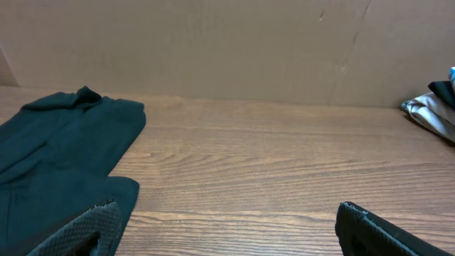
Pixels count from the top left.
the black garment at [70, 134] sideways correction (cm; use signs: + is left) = 28
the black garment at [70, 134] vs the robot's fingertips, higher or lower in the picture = higher
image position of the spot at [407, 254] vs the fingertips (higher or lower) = lower
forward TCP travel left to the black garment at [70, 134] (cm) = 28
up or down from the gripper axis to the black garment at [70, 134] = down
